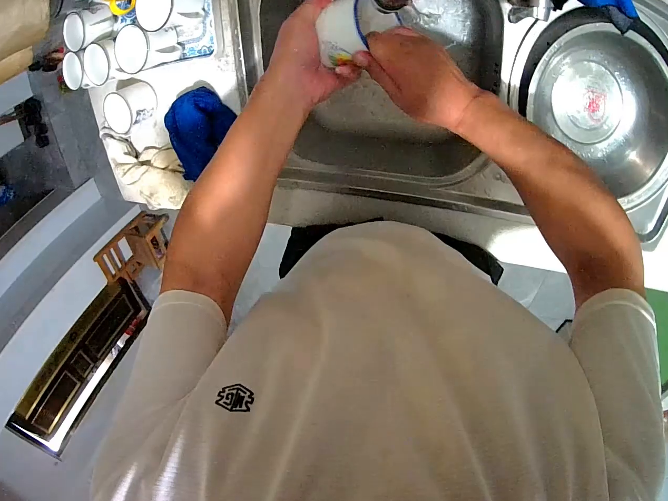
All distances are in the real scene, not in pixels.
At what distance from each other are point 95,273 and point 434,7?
2107 millimetres

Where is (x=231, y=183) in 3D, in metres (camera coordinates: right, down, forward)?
(-0.096, -0.063, 0.290)

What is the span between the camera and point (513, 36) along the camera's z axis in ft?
0.976

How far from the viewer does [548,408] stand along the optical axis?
159 millimetres

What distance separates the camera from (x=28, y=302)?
151.6 cm

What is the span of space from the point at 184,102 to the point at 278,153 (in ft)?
0.833

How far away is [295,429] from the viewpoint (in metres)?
0.173

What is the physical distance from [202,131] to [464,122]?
379mm

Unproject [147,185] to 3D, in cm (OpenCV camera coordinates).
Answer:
(-36.7, -12.7, 55.2)

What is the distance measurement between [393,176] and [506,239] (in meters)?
0.214

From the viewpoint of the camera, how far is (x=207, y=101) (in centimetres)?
44.1

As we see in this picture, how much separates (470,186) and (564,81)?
0.248m

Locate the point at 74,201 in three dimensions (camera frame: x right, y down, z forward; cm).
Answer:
(-188.1, -34.4, 177.4)

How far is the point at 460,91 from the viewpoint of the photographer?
274 millimetres

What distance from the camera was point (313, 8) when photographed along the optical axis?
269mm

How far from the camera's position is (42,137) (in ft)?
5.554

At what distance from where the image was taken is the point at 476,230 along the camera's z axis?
480 mm
